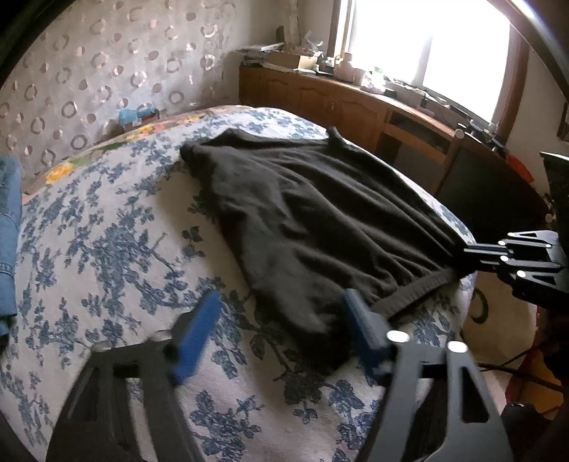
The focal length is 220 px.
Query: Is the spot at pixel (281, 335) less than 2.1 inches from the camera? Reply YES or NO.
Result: NO
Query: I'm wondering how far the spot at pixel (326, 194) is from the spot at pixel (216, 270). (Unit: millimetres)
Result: Approx. 116 millimetres
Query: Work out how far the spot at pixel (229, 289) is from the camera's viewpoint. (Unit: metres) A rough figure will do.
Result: Approx. 0.14 metres
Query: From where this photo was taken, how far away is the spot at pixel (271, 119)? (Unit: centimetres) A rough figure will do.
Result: Approx. 34 centimetres
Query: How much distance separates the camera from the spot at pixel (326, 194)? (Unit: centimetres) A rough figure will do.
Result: Approx. 19 centimetres
